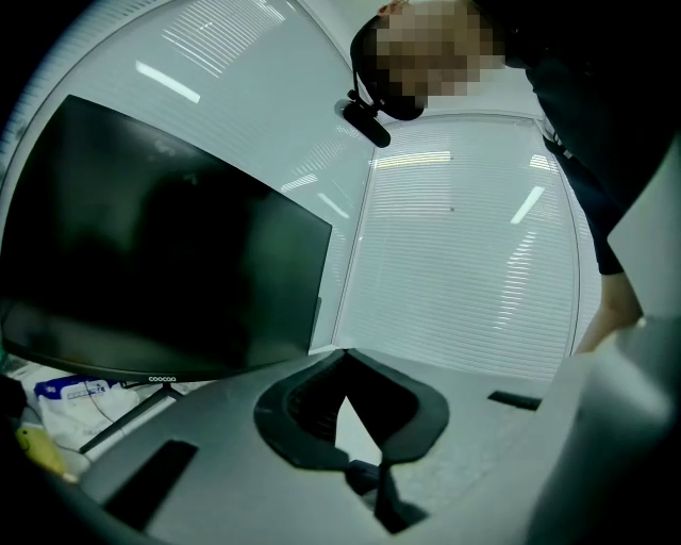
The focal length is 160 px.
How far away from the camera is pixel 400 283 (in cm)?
73.6

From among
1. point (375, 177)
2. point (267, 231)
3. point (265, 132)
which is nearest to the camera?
point (267, 231)

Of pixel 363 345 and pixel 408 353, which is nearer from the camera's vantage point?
pixel 408 353

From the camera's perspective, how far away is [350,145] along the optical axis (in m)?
0.712

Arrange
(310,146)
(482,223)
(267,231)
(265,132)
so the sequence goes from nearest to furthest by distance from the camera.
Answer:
(267,231) < (265,132) < (310,146) < (482,223)

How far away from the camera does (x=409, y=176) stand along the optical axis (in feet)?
2.604

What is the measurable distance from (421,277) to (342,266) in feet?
1.274

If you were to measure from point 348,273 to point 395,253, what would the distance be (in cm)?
26.5

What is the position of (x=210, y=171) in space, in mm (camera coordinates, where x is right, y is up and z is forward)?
(-198, 152, 180)

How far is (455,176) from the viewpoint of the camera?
0.662 metres

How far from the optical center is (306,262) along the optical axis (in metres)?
0.357

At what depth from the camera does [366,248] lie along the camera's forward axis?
0.855m

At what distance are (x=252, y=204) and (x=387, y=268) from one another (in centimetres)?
66.6

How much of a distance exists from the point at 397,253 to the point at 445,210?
1.068 feet

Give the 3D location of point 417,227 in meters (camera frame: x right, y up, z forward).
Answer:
(0.380, 0.220, 0.735)

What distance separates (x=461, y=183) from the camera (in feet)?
2.118

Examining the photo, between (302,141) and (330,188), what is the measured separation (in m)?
0.226

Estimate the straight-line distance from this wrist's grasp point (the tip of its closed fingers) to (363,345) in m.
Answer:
0.741

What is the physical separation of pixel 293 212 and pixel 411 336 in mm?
692

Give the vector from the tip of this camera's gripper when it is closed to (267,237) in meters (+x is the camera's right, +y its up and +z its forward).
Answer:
(-0.142, 0.115, 0.166)

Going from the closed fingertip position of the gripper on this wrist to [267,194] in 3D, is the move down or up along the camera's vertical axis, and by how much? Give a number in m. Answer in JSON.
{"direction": "up", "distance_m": 0.197}

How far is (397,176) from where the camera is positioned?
82.9cm

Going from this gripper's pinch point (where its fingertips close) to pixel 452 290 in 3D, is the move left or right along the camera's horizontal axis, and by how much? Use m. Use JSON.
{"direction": "right", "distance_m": 0.478}

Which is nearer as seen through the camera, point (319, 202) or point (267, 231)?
point (267, 231)

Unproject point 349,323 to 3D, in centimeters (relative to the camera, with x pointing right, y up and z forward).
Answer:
(4.6, -27.3, 82.7)

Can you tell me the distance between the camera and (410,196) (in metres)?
0.775

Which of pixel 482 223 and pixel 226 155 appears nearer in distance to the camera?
pixel 226 155
